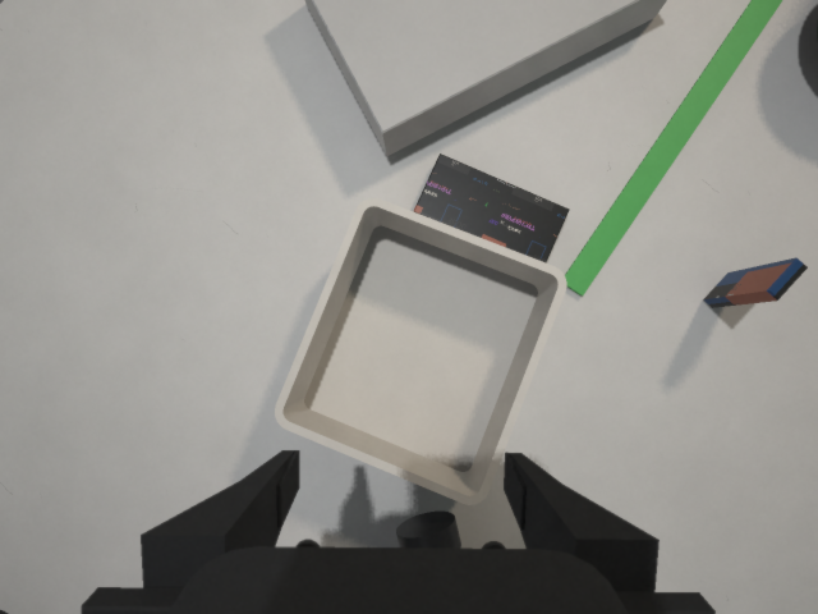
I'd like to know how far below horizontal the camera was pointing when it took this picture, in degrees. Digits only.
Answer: 86
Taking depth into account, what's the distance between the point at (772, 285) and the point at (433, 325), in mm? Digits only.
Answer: 161
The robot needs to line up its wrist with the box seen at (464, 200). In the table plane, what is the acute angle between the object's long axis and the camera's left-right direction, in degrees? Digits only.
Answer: 24
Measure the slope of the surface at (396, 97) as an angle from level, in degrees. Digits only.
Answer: 0
